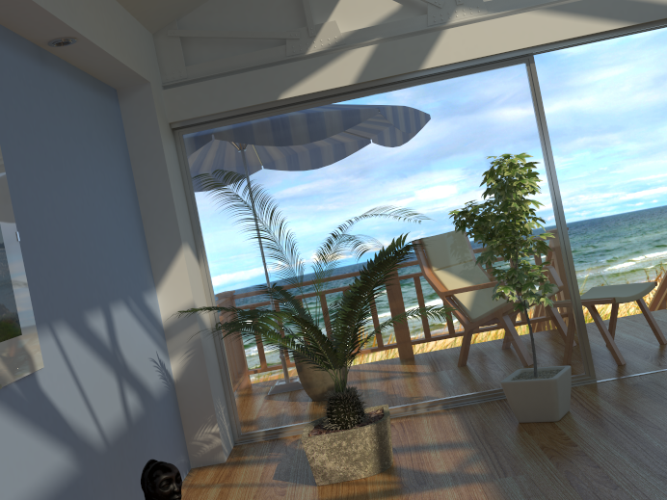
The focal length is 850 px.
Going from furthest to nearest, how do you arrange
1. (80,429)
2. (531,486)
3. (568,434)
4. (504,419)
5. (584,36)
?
(584,36), (504,419), (568,434), (531,486), (80,429)

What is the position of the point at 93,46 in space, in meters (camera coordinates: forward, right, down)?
(3.77, -1.07, -0.91)

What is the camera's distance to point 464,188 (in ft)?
17.0

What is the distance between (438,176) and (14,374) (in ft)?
10.2

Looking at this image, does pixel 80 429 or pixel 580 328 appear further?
pixel 580 328

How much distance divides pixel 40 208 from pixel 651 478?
8.50 ft

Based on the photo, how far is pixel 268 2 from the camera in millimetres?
5142

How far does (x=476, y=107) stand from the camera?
16.9 feet

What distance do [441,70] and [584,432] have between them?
86.3 inches

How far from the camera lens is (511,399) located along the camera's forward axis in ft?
14.9

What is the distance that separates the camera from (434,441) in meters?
4.50

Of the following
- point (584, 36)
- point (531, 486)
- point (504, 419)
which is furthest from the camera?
point (584, 36)

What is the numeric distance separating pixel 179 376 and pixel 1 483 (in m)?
2.35

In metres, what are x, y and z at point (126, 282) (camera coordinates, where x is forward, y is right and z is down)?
(4.23, -1.04, 0.16)

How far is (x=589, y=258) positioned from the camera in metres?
11.7

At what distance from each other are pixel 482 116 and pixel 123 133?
6.93 feet

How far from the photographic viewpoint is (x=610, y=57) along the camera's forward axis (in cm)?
1147

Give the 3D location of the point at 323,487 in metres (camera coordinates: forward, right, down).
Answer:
(4.04, -0.05, 1.12)

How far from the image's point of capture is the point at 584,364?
17.0 feet

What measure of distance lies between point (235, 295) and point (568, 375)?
1976 millimetres

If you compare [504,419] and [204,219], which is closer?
[504,419]

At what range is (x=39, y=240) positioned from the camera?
124 inches
